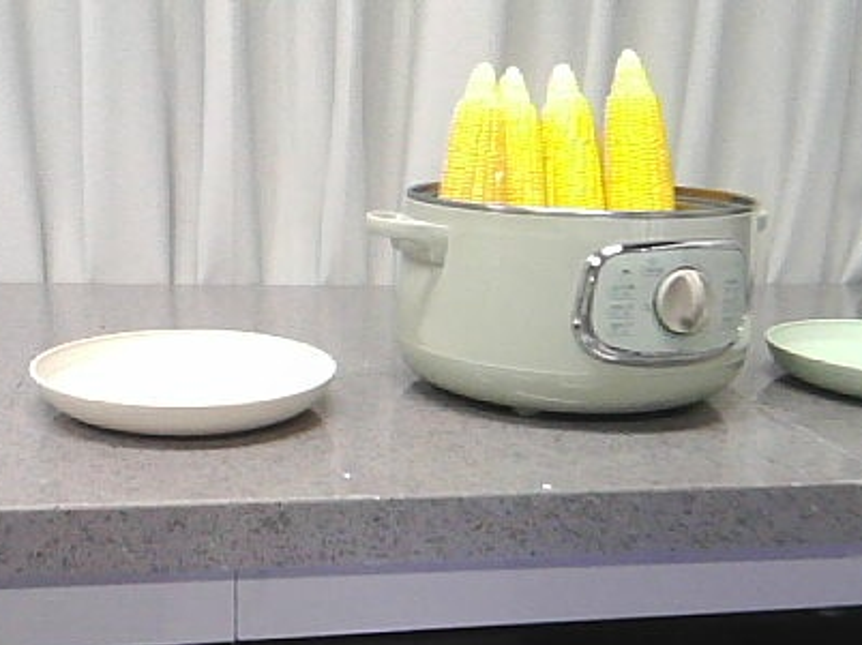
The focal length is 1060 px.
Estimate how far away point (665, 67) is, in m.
1.158
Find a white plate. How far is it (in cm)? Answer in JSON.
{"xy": [858, 343], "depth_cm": 87.3}
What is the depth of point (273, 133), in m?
1.125
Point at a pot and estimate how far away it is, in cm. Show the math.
Pixel: (534, 309)
Edges: (398, 296), (748, 302)
Size in the image = √((748 − 398)² + (302 − 296)²) = 350 px
Physical size ≈ 22.7 cm
Distance from the camera = focal length × physical size / size in the image = 1060 × 22.7 / 350 = 68.7 cm
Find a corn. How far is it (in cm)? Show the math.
Pixel: (640, 176)
Edges: (605, 129), (663, 129)
Size in the image = 663 − 605 = 58 px
Physical size ≈ 4.1 cm
Distance from the camera = focal length × physical size / size in the image = 1060 × 4.1 / 58 = 74.9 cm
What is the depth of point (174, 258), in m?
1.152
